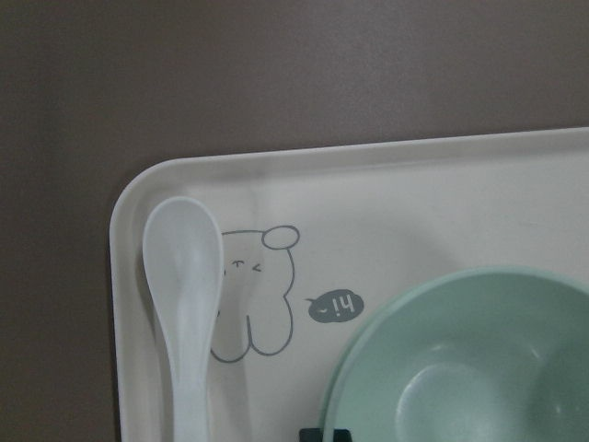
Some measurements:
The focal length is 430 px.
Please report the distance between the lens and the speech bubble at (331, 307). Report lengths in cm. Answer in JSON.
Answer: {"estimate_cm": 21.6}
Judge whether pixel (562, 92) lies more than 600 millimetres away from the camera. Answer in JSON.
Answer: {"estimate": false}
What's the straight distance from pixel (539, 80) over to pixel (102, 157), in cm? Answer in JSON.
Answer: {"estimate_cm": 25.2}
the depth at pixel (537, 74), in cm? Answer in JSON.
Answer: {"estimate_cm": 25.6}
